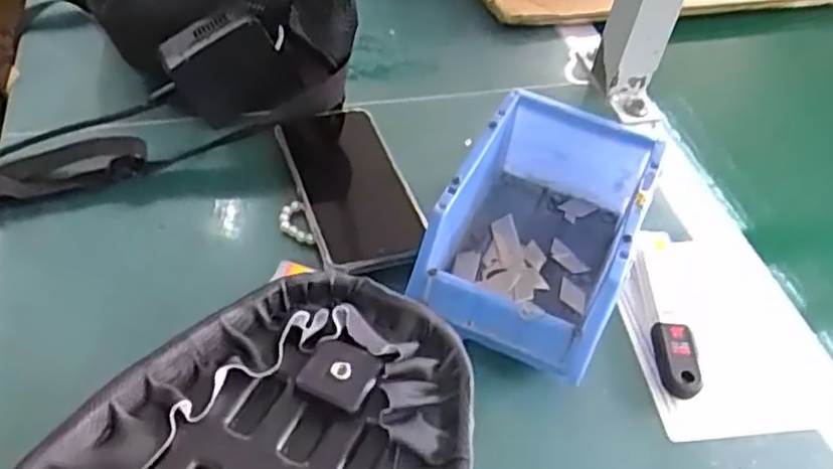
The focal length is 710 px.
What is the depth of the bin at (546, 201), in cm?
47.8
